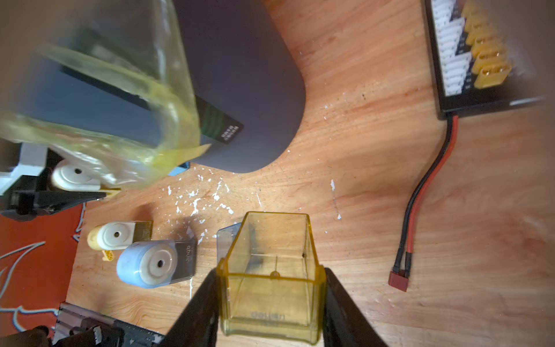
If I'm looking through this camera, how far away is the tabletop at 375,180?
20.3 centimetres
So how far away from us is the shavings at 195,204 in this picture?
35.0 centimetres
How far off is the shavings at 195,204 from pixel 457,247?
34.7 centimetres
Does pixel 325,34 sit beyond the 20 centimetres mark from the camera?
yes
